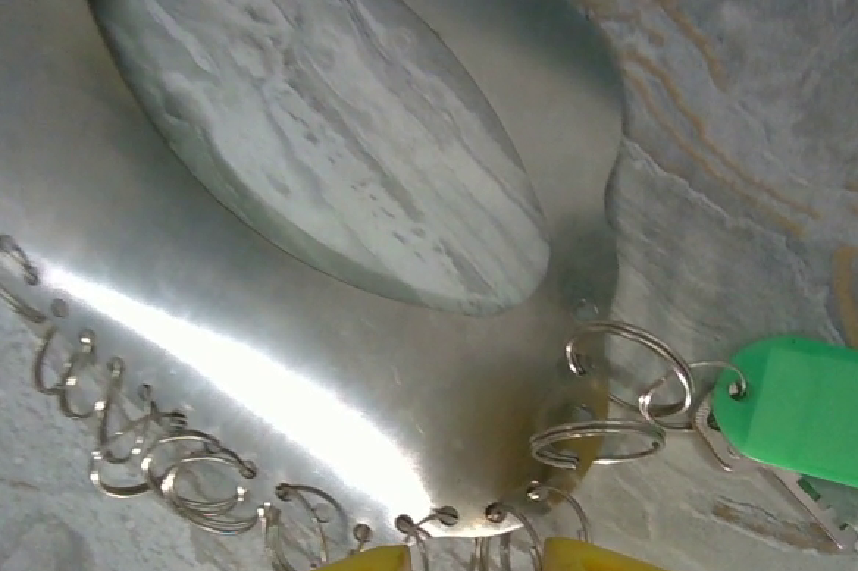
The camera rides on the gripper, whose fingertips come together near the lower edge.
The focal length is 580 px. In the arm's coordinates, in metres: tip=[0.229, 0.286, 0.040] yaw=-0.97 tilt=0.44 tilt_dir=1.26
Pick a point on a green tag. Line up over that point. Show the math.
Green tag: at (836, 419)
Where the gripper would land: (510, 517)
Error right in the picture ≈ 0.056 m
Error up in the picture ≈ 0.023 m
Picture right, in the arm's axes = (cos(yaw), sin(yaw)) = (cos(-0.97), sin(-0.97)) = (0.565, -0.825)
Picture up, in the arm's axes = (-sin(yaw), cos(yaw)) = (0.825, 0.565)
Move = error right × picture right + error up × picture up = 0.056 × (0.565, -0.825) + 0.023 × (0.825, 0.565) = (0.051, -0.033) m
New position = tip + move = (0.229, 0.286) + (0.051, -0.033) = (0.280, 0.253) m
Length of the move = √(0.051² + (-0.033)²) = 0.061 m
Lined up already (within 0.02 m)? 0.061 ≥ 0.02, so no
